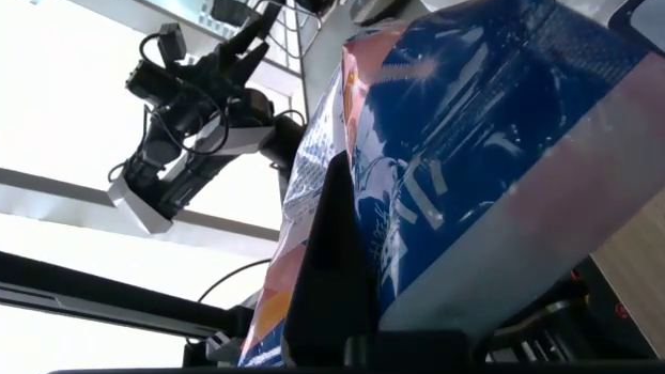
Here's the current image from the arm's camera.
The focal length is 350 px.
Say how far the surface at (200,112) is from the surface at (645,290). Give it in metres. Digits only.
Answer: 0.57
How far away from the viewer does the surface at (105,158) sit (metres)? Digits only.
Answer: 1.85
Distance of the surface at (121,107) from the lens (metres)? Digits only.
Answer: 2.04
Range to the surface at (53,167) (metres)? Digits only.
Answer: 1.67
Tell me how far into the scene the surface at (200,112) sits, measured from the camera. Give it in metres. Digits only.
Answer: 0.55
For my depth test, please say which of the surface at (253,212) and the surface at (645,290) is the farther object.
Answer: surface at (253,212)
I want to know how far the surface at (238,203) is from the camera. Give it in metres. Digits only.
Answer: 2.16
